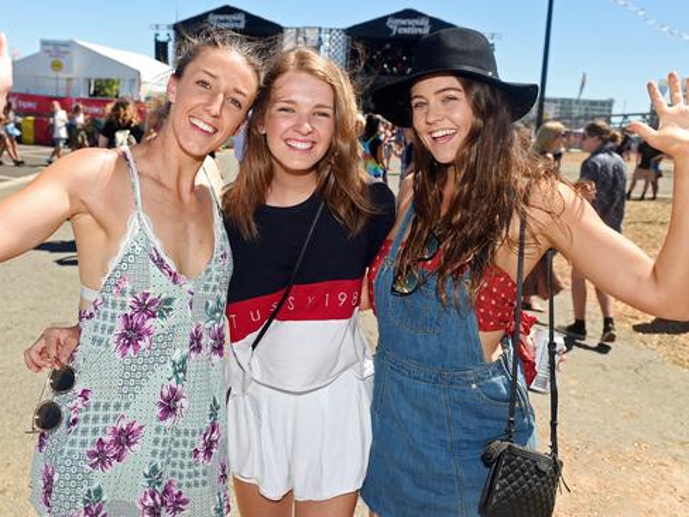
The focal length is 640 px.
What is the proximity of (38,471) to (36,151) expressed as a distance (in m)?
22.0

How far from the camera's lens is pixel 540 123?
49.4ft

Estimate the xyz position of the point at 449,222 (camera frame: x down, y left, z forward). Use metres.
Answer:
(-0.11, -0.32, 1.96)

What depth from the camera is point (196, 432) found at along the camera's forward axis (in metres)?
1.81

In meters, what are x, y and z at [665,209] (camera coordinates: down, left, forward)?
(-1.12, -7.37, 15.03)

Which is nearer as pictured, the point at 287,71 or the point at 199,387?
the point at 199,387

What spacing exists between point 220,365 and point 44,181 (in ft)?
2.36

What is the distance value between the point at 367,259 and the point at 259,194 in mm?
446

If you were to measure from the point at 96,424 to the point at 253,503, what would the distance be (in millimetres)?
736

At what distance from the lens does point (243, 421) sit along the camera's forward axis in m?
2.11

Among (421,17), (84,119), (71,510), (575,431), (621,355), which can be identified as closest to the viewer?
(71,510)

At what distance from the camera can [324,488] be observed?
2062mm

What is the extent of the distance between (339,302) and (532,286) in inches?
135

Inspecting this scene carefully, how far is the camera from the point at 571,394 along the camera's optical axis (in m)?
4.61

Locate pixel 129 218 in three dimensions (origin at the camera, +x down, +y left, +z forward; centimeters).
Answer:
(-11, 57, 167)

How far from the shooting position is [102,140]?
7.68m

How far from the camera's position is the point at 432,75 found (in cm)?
203

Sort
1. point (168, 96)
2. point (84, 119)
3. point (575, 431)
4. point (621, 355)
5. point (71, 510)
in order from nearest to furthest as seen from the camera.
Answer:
point (71, 510), point (168, 96), point (575, 431), point (621, 355), point (84, 119)

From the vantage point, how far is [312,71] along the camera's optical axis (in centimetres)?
219

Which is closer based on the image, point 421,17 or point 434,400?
point 434,400

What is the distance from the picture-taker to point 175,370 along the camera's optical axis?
1.71 metres

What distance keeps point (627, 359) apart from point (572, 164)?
27.2 metres

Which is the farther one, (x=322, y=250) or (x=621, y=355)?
(x=621, y=355)
